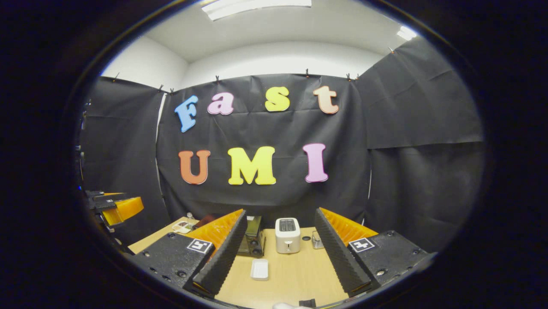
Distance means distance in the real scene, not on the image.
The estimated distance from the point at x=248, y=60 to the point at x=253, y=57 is 7 centimetres.
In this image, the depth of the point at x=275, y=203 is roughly 93 centimetres.
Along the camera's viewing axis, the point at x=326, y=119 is 95 centimetres out.
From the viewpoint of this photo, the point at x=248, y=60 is 106 centimetres away.
